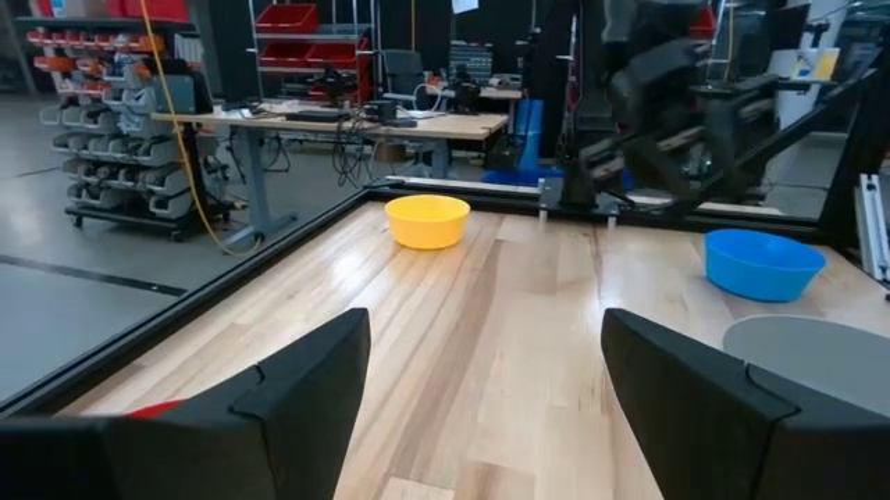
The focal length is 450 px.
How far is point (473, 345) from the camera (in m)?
0.41
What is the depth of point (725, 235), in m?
0.57
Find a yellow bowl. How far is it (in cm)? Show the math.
Position in the image: (437, 227)
Opposite edges: (390, 222), (465, 222)
Apparent size = 465 - 390 = 75 px
Physical size ≈ 10.1 cm
Depth = focal length * physical size / apparent size = 450 * 10.1 / 75 = 60.6 cm
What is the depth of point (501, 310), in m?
0.46
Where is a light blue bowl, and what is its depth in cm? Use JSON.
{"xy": [755, 277], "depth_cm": 48.7}
